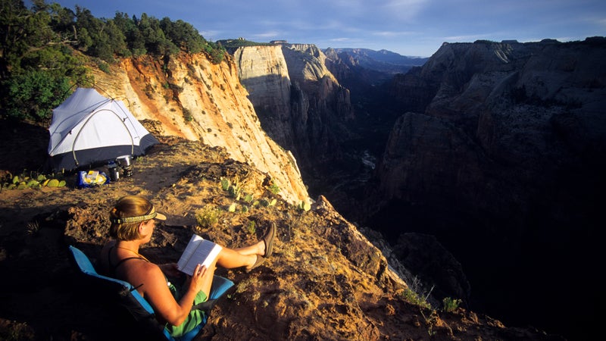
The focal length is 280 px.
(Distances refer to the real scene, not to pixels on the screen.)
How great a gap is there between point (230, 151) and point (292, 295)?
15.4 metres

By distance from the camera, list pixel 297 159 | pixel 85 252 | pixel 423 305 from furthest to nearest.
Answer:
pixel 297 159 > pixel 423 305 > pixel 85 252

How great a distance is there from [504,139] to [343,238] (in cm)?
2979

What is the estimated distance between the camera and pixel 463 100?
124ft

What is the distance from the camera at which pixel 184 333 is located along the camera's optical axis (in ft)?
9.18

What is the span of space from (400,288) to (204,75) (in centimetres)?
1951

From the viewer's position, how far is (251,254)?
3.91 metres

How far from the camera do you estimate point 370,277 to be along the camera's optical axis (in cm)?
492

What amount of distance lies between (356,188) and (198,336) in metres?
37.8

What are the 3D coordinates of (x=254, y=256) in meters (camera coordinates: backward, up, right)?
(-3.93, -1.20, -0.68)

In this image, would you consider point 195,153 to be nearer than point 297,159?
Yes

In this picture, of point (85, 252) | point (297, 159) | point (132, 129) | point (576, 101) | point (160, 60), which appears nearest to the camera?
point (85, 252)

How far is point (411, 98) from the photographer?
72.9 meters

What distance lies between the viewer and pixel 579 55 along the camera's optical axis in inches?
1093

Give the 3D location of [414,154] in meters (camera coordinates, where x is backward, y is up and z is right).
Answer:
(-33.47, 1.94, 13.29)

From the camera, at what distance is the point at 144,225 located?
2834 millimetres

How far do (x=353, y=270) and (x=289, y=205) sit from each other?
7.70 feet

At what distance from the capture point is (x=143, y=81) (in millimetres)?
16047

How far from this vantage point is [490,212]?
1102 inches

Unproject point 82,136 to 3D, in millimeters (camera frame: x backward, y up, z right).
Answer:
(-8172, 979, -6393)

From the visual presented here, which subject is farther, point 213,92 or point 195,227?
point 213,92

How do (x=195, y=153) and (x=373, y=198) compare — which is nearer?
(x=195, y=153)

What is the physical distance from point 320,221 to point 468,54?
2390 inches
